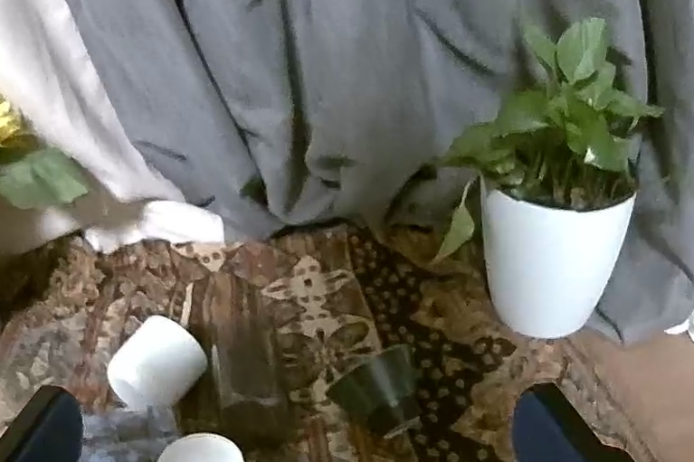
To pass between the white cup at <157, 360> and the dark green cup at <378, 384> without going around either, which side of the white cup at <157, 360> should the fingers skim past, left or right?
Right
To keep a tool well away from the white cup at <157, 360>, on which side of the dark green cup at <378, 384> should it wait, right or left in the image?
Right
